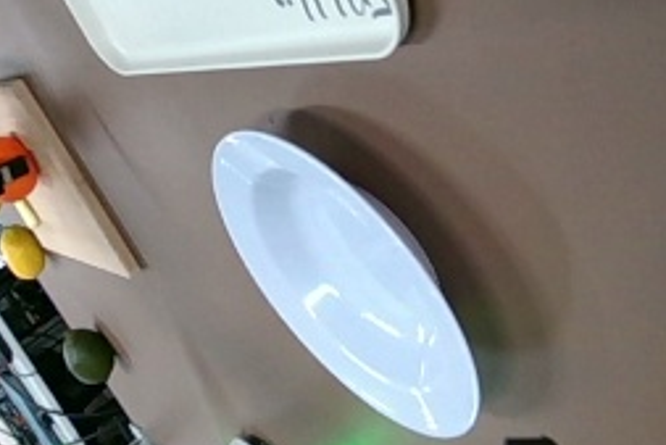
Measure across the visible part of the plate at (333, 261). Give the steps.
Physical size: about 21.5 cm
Edge pixels: (215, 147), (478, 409)
Size in pixels = sqrt((478 - 215)^2 + (409 - 147)^2) = 371 px
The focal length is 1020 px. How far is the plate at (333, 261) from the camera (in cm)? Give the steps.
Depth = focal length * physical size / size in pixels = 1020 * 21.5 / 371 = 59.1 cm
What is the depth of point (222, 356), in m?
1.023
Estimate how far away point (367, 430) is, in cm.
80.1
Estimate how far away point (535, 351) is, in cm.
53.1
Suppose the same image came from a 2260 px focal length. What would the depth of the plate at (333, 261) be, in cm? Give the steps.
Depth = focal length * physical size / size in pixels = 2260 * 21.5 / 371 = 131.0 cm
